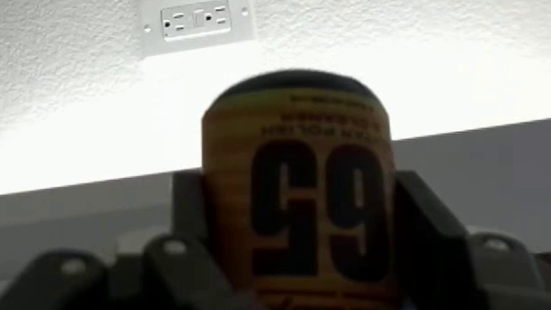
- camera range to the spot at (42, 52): 64 centimeters
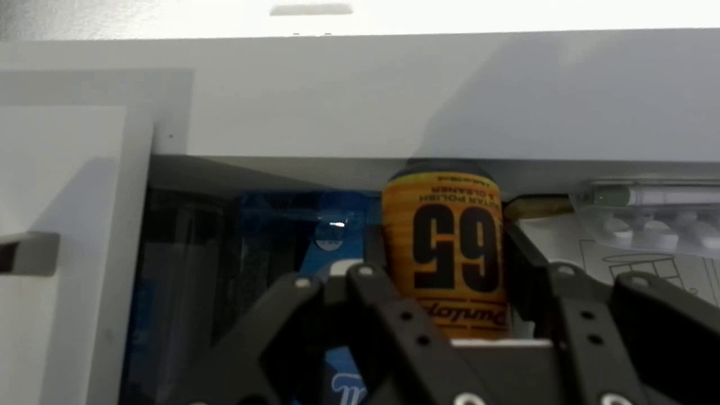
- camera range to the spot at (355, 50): 18 centimeters
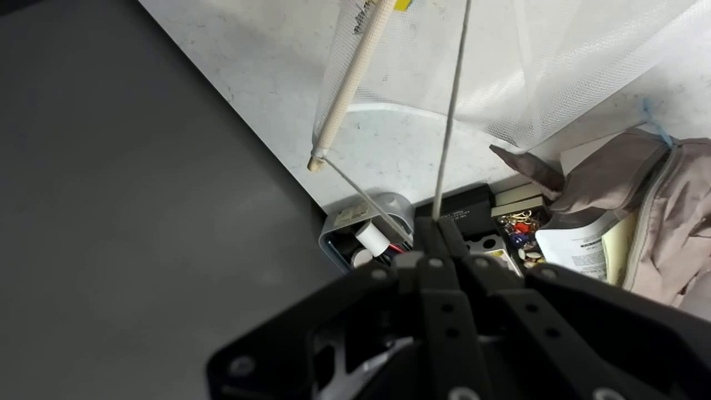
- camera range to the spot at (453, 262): 13 centimeters
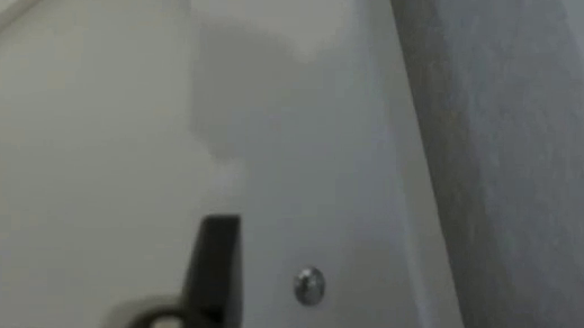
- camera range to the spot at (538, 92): 22 centimeters
